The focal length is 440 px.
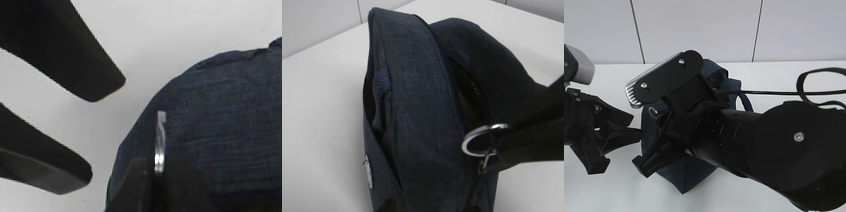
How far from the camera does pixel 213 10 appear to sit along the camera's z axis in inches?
18.98

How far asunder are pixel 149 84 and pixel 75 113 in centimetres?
7.5

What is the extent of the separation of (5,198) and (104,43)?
0.604 ft

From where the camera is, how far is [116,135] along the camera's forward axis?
15.20 inches

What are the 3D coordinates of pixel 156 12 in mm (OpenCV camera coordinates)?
(17, -104, 481)

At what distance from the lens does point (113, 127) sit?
1.283ft

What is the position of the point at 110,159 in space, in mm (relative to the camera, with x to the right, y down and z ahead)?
(-25, 46, 372)

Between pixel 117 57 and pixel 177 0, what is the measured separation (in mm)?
110

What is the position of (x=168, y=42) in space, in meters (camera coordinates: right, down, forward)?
(0.029, -0.066, 0.452)

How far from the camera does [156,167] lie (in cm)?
11.1

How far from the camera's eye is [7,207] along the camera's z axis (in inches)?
13.66

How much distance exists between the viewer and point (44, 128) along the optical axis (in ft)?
1.29

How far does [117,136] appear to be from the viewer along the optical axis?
38.5 cm

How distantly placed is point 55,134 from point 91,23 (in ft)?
0.46

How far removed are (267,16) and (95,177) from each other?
0.866 ft

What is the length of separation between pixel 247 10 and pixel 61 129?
246mm

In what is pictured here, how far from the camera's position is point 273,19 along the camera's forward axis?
474mm

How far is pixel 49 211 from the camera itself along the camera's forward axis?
0.34 meters
